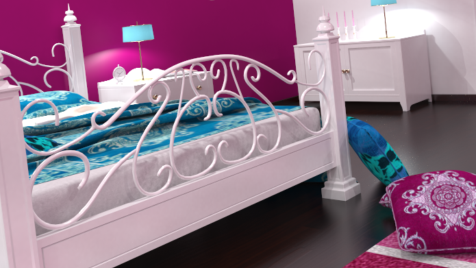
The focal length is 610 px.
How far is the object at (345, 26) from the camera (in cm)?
572.9
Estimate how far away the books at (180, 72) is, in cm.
471.0
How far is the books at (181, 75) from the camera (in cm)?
470.6
